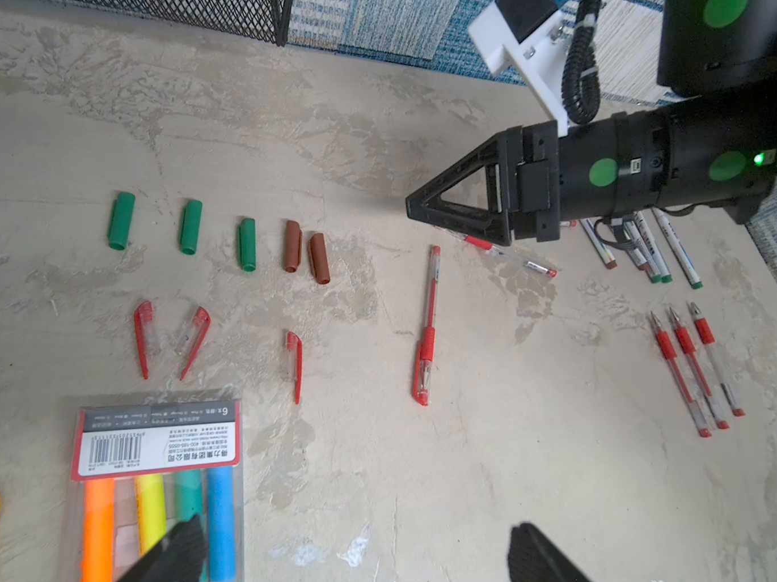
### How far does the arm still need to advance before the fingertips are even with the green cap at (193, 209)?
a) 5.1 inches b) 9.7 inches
b) 9.7 inches

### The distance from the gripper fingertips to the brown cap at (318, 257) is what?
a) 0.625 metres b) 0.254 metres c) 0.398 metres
b) 0.254 metres

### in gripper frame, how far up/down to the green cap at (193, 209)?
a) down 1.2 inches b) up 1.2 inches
b) up 1.2 inches

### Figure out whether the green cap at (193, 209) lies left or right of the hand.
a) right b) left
b) left

